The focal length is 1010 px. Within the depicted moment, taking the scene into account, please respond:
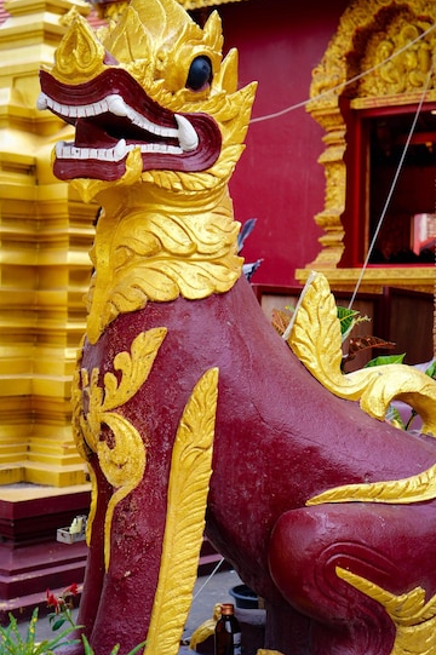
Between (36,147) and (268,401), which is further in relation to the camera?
(36,147)

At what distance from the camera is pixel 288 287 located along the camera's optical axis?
6534 millimetres

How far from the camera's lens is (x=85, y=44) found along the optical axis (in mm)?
2275

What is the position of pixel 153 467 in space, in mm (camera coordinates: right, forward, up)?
(-150, 2336, -325)

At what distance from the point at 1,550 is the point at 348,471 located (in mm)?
2369

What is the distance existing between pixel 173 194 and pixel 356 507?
2.83 feet

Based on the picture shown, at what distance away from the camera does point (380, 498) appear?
2424 millimetres

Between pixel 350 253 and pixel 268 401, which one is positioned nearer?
pixel 268 401

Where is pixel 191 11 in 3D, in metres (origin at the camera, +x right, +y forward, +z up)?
(-0.25, 9.69, 3.05)

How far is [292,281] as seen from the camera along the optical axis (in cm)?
955

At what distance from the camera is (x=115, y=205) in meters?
2.47

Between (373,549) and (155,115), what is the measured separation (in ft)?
3.73

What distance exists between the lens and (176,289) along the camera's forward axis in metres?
2.38

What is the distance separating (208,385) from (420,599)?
2.39 ft

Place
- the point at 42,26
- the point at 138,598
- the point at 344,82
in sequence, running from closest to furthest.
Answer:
the point at 138,598 → the point at 42,26 → the point at 344,82

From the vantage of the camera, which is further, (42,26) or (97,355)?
(42,26)

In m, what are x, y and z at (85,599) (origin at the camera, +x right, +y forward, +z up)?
(-0.34, 2.57, -0.69)

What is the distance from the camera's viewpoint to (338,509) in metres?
2.37

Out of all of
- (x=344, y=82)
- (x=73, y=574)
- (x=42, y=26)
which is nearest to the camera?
(x=73, y=574)

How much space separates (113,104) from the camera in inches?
89.1

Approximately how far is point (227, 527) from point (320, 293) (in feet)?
2.05

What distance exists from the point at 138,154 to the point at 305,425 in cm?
75

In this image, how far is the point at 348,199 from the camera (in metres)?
9.33
